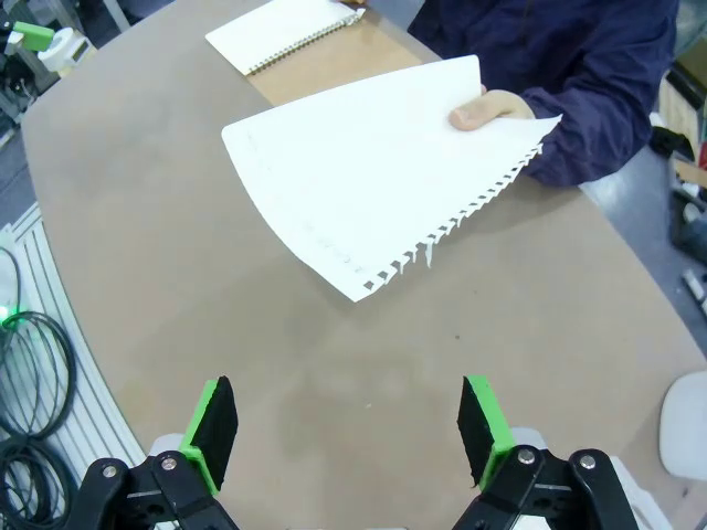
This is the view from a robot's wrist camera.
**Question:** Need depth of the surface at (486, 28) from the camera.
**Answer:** About 51.2cm.

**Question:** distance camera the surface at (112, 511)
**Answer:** Its depth is about 7.0cm.

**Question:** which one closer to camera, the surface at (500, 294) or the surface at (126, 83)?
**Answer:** the surface at (500, 294)

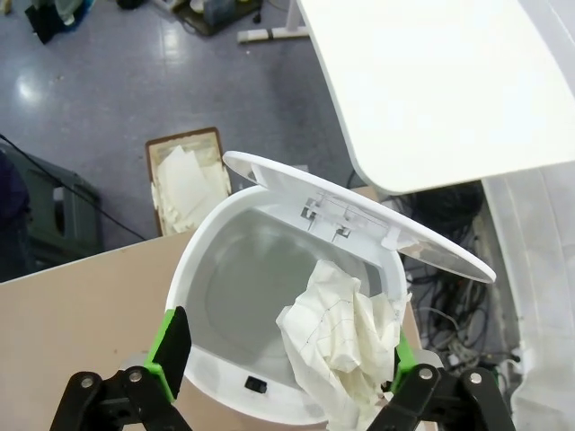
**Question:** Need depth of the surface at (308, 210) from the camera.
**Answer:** About 18.8cm.

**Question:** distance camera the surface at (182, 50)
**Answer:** Its depth is about 128.5cm.

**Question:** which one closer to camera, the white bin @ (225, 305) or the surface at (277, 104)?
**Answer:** the white bin @ (225, 305)

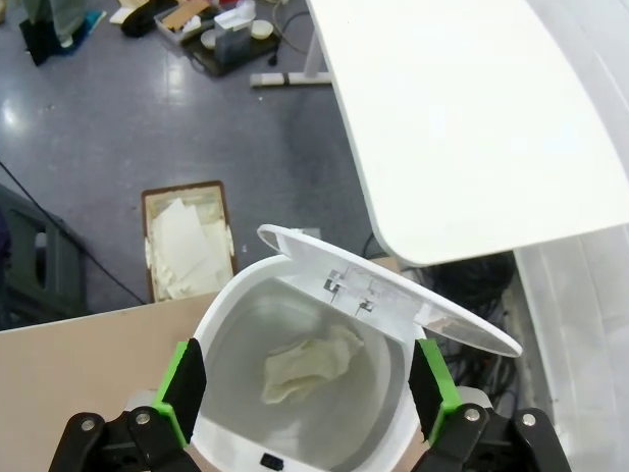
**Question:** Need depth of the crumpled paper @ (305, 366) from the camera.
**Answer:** About 23.2cm.

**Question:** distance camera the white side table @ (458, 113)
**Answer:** Its depth is about 47.0cm.

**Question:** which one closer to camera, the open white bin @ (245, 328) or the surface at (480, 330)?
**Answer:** the surface at (480, 330)

